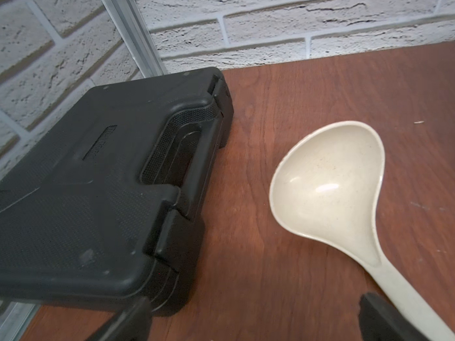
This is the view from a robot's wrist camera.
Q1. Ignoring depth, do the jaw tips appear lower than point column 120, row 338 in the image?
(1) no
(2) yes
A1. 1

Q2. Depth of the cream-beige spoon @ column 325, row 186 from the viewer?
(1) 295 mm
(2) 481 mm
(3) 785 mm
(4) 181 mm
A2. 4

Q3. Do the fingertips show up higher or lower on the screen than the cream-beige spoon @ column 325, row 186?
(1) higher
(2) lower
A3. 2

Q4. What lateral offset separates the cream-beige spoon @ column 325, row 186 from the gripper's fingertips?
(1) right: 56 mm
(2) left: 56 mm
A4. 1

